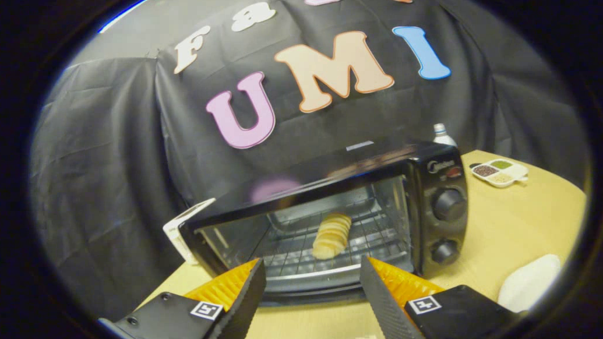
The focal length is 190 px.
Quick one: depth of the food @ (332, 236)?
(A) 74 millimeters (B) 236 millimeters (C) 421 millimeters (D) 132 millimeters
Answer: B
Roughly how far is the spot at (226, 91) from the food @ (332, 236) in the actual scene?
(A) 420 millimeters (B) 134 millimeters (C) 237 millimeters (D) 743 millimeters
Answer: D
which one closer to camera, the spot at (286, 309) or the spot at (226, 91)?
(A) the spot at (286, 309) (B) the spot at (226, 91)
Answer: A
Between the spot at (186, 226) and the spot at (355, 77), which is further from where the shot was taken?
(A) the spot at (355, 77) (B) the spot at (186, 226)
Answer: A
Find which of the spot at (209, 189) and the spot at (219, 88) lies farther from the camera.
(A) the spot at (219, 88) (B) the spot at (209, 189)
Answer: B
